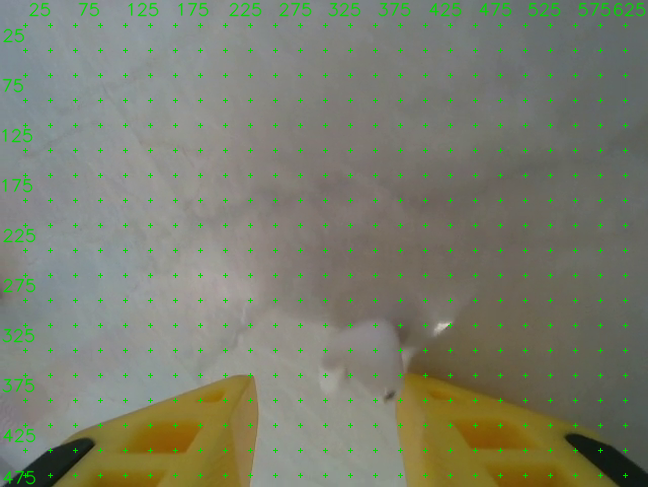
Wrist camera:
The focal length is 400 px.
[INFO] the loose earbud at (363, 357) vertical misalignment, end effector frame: 0.7 cm up
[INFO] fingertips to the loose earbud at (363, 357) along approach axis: 0.5 cm
